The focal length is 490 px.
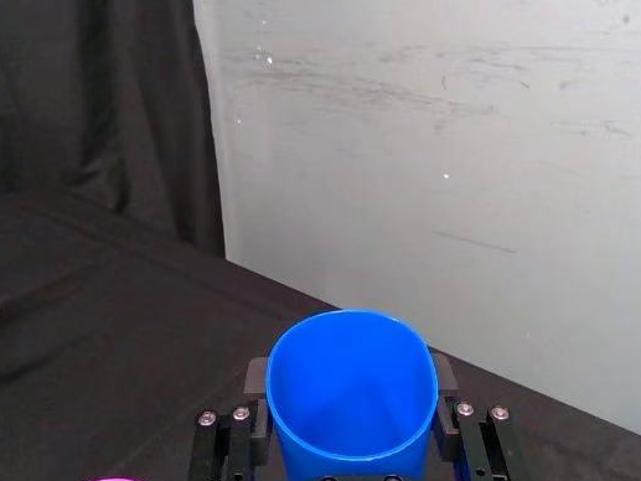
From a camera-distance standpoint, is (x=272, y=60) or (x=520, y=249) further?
(x=272, y=60)

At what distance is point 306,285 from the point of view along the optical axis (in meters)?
0.942

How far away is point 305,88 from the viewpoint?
0.764m

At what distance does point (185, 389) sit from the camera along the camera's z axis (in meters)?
0.390

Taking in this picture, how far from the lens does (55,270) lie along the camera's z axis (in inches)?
21.92

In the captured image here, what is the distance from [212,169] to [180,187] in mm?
70

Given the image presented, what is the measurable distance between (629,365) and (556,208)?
0.222 meters

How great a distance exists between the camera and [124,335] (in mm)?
450

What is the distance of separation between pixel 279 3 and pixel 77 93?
356 millimetres

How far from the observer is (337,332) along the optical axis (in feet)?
0.607

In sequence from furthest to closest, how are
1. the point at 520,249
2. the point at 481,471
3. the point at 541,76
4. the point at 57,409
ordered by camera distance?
1. the point at 520,249
2. the point at 541,76
3. the point at 57,409
4. the point at 481,471

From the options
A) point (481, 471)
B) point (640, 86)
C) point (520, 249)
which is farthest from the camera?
point (520, 249)

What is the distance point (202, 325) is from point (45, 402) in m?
0.140

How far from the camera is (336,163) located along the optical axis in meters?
0.782

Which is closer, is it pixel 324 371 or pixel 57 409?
pixel 324 371

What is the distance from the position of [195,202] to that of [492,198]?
1.786 feet

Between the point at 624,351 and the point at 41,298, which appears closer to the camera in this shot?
the point at 41,298

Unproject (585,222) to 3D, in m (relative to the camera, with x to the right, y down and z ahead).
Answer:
(0.319, -0.022, 0.586)

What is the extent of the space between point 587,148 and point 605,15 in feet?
0.460

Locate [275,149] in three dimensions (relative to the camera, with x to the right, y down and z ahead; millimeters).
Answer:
(-78, -160, 852)

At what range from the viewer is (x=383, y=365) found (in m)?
0.185

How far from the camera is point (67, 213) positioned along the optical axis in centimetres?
70.0

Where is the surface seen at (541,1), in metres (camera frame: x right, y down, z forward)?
(0.242, -0.262, 0.525)
